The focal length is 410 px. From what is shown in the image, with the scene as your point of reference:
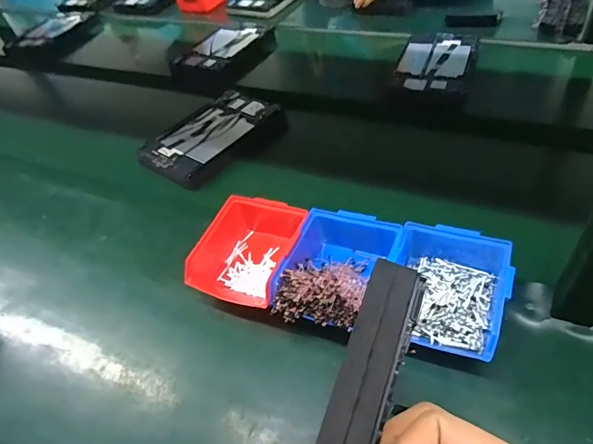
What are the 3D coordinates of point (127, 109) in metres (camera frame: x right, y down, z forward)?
(-0.715, -0.477, 1.875)

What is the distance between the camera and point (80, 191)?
73.5 centimetres

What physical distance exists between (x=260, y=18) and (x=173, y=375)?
1000 millimetres

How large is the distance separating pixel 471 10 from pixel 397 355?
1159 millimetres

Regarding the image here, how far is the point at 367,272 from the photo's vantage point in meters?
0.508

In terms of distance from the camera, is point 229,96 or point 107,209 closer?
point 107,209

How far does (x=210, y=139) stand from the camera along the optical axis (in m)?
0.771

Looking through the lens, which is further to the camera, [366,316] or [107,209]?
[107,209]

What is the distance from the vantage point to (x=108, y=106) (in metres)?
1.848

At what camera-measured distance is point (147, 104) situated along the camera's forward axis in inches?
74.01

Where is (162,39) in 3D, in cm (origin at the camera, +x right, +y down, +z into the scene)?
(-49.4, -68.1, 164.2)

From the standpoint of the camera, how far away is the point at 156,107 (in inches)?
74.43

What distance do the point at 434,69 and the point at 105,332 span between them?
0.732 m

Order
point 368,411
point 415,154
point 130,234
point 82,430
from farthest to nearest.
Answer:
1. point 415,154
2. point 130,234
3. point 82,430
4. point 368,411

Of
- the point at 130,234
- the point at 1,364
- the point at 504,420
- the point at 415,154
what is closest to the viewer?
the point at 504,420

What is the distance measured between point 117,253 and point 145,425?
0.273 meters

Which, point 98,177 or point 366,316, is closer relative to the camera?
point 366,316

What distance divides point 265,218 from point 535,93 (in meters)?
0.700

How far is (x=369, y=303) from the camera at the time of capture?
18.5 centimetres

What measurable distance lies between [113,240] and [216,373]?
0.988ft

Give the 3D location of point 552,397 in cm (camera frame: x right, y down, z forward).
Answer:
(25.2, 17.3, 37.0)

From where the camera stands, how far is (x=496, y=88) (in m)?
0.913

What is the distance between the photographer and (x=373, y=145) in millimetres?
843
